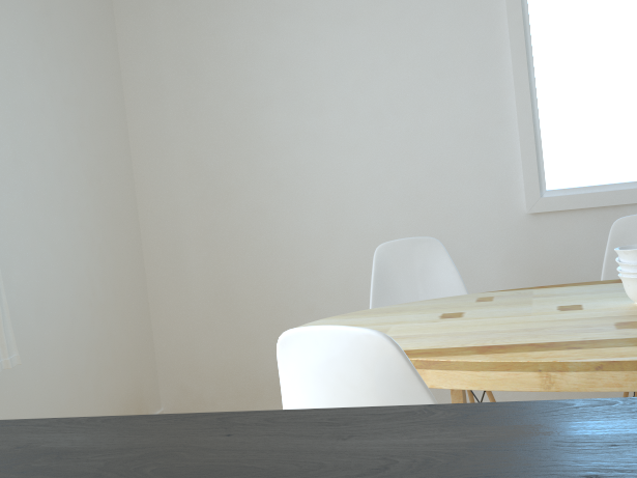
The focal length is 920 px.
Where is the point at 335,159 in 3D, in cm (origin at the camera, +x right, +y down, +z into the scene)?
(8, -38, 433)

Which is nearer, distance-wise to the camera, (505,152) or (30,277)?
(30,277)

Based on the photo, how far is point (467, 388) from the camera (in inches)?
81.8

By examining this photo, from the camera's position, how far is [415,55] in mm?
4192

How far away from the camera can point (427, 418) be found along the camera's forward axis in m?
0.82

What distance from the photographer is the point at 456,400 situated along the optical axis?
2.57 metres

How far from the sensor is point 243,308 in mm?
4503

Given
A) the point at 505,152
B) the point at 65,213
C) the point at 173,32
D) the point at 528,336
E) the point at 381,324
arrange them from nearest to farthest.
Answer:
1. the point at 528,336
2. the point at 381,324
3. the point at 65,213
4. the point at 505,152
5. the point at 173,32

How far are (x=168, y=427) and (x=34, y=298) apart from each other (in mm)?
2881

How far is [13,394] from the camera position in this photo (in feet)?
11.1

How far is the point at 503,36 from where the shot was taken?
410cm

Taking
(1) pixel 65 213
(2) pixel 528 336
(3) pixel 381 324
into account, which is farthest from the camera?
(1) pixel 65 213

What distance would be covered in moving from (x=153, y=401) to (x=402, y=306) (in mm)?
2043

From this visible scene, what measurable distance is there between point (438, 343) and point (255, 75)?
7.90 ft

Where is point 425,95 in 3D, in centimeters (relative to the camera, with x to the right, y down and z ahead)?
(48, -65, 420)

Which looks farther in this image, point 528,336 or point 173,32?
point 173,32

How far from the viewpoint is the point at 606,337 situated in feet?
7.10

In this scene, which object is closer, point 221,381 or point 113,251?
point 113,251

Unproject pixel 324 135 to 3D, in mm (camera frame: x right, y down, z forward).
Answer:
(28, -489, 4327)

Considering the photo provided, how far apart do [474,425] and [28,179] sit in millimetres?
3137

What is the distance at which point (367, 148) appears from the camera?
169 inches

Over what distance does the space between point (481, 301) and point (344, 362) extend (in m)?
1.31

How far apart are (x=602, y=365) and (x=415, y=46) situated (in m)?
2.52
